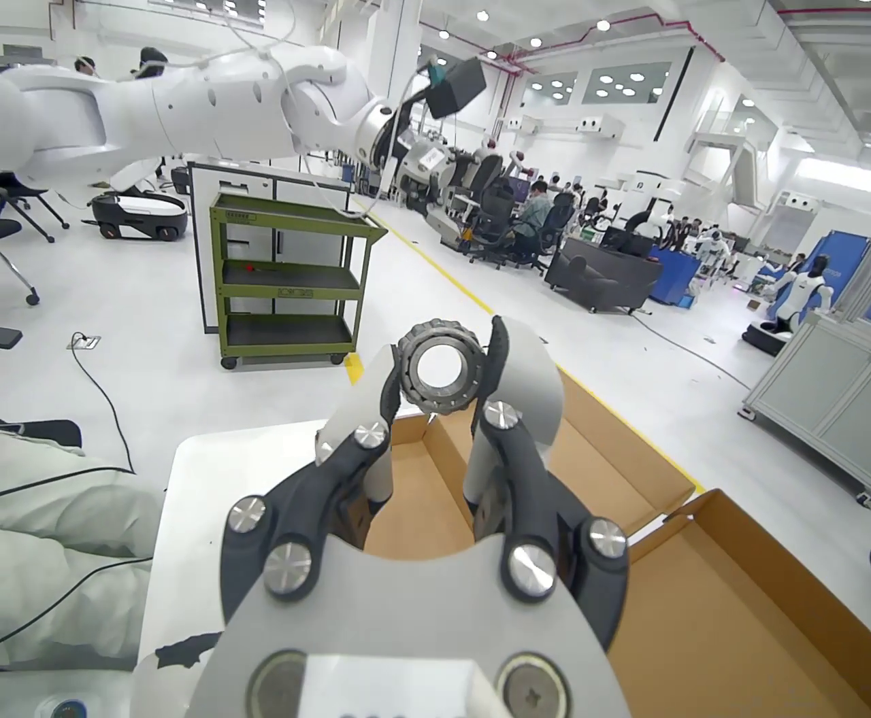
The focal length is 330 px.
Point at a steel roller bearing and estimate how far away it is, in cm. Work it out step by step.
Location: (433, 400)
Edges: (438, 319), (446, 413)
Size in pixels = sqrt((446 - 438)^2 + (413 - 319)^2) = 94 px
Actual size: about 3.6 cm
Depth = focal length * actual size / size in pixels = 330 * 3.6 / 94 = 12.6 cm
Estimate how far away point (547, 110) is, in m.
5.891
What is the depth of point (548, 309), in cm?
316.6
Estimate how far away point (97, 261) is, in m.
2.256
